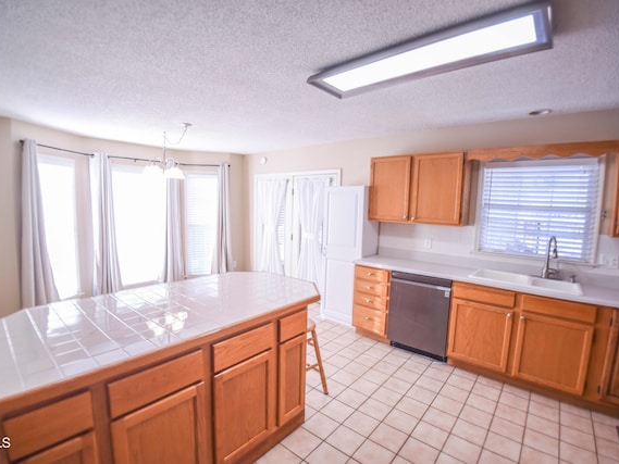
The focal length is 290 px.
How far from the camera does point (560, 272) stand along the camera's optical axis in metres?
2.81

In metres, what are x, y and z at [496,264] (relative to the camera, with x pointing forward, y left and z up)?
(3.11, -1.94, -0.34)

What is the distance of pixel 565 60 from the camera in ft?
5.63

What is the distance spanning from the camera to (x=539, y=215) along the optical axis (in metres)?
2.92

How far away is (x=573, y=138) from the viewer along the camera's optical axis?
8.88 feet

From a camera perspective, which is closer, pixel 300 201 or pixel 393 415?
pixel 393 415

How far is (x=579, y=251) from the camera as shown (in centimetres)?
274

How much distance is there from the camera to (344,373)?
281 cm

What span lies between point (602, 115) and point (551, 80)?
1.08 m

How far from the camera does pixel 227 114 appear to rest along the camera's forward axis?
9.30 feet

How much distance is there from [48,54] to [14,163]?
7.44ft

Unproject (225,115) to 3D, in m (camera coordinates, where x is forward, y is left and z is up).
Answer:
(2.87, 0.83, 1.15)

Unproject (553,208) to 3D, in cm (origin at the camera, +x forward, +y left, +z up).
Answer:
(284, -229, 23)

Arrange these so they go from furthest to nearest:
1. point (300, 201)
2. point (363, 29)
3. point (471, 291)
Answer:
point (300, 201), point (471, 291), point (363, 29)

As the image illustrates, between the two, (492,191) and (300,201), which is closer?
(492,191)

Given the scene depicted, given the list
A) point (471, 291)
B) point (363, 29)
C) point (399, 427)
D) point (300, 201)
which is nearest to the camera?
point (363, 29)

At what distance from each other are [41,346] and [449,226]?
3.51m

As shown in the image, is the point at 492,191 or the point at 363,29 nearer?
the point at 363,29

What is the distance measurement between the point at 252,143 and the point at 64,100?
2298 millimetres

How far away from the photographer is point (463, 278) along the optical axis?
280cm

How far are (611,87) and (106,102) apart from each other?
3869mm

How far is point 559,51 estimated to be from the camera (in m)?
1.62

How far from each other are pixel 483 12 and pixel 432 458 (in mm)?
2478
